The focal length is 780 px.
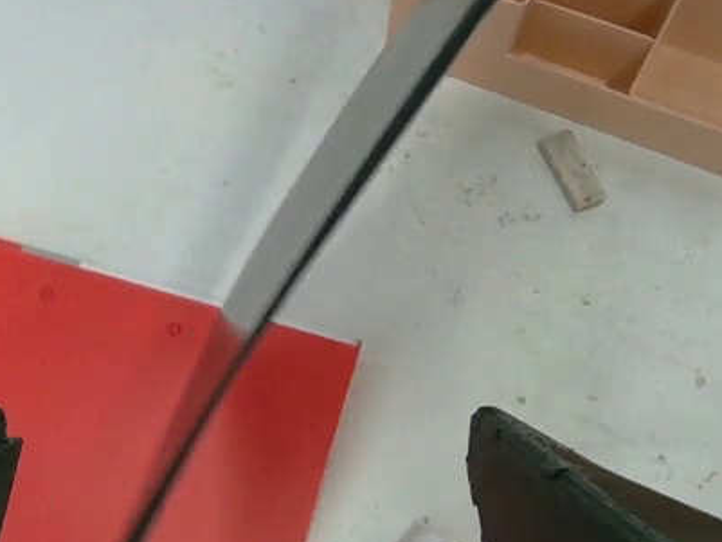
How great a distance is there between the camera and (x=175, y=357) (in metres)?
0.470

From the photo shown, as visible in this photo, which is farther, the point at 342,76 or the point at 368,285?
the point at 342,76

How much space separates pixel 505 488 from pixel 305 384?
34.7 cm

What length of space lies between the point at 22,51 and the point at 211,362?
28.8cm

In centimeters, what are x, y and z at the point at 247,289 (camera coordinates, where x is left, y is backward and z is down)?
(7.2, -48.8, 1.2)

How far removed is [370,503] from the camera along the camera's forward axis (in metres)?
0.461

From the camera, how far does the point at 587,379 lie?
49.5 centimetres

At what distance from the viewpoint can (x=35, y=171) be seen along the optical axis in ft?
1.736

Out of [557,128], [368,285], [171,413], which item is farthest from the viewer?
[557,128]

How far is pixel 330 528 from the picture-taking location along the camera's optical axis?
454mm

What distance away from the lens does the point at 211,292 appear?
504 millimetres

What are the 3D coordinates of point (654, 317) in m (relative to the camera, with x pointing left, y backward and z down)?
(-0.181, -0.512, 0.030)

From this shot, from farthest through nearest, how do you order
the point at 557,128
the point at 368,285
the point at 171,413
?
the point at 557,128
the point at 368,285
the point at 171,413

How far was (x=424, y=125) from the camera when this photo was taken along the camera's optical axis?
555 mm

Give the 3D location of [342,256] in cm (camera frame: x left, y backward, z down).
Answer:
(1.3, -51.7, -0.9)

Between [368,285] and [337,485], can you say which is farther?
[368,285]

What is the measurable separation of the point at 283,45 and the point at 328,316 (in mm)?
208

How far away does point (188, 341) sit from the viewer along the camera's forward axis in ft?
1.554

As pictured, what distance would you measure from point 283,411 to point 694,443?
24.6 cm

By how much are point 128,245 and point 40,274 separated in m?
0.061

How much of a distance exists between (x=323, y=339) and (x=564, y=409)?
15.3cm

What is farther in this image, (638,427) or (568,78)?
(568,78)

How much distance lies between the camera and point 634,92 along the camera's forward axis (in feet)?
1.790
